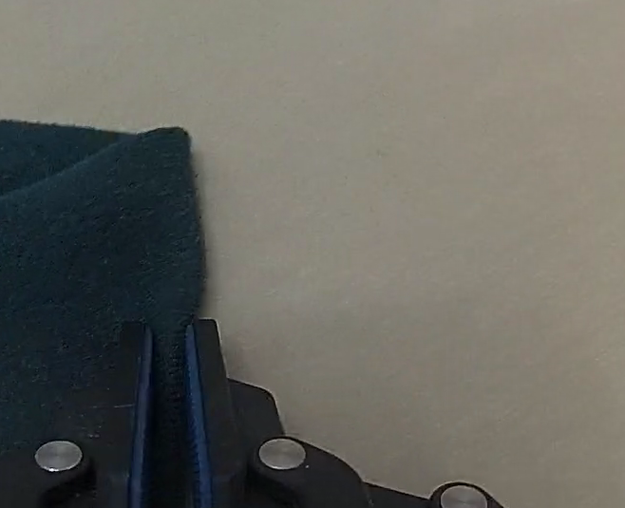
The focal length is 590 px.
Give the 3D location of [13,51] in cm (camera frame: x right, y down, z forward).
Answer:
(-8.7, -6.0, 15.0)

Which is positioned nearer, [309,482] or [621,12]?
[309,482]

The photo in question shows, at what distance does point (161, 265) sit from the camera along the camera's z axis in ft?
0.395

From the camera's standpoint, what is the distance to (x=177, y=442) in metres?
0.104

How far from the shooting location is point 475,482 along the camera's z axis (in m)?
0.106

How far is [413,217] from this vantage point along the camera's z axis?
0.129 m

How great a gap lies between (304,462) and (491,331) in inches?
2.22

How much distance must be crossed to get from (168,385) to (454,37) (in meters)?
0.117

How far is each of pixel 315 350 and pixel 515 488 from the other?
0.050 m

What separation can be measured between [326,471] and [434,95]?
0.100 m

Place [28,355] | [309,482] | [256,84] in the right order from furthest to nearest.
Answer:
[256,84], [28,355], [309,482]

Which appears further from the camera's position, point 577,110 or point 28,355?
point 577,110

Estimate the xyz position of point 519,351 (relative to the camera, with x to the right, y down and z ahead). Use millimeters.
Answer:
(44, 21, 117)

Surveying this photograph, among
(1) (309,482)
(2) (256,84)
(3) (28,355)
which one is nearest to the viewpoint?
(1) (309,482)

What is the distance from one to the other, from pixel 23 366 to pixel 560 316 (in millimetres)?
114

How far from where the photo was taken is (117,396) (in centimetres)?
8.8

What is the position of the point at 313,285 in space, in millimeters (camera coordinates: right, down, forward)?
(0, 6, 122)

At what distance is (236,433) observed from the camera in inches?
3.28

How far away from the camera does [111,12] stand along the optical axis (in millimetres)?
156

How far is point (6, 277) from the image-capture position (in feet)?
0.381

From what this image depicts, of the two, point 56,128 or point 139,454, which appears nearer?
point 139,454

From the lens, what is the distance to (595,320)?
12.0cm

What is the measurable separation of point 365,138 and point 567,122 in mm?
56
